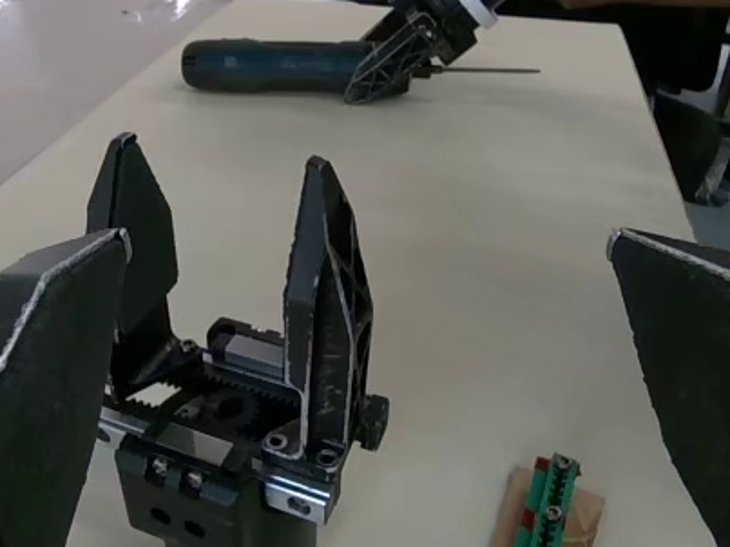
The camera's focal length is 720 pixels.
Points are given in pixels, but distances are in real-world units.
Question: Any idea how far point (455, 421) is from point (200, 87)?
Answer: roughly 348 mm

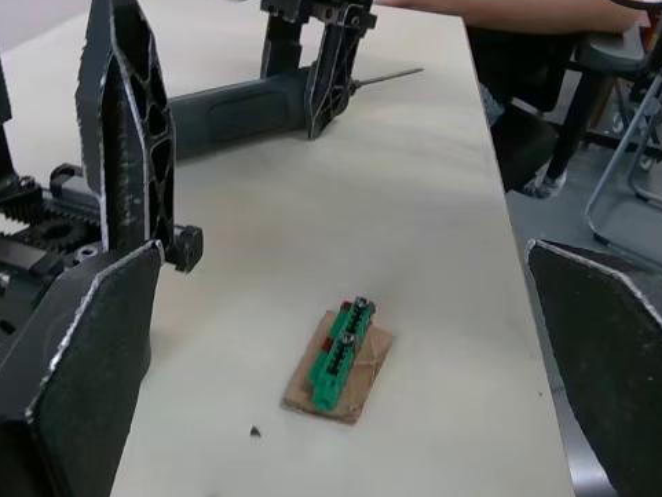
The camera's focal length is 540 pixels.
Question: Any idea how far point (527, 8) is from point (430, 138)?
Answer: roughly 549 mm

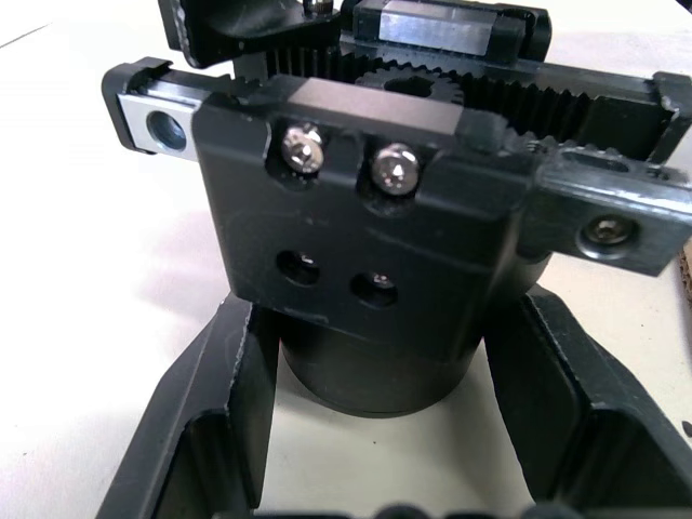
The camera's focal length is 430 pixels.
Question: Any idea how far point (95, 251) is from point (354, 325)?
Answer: roughly 92 mm

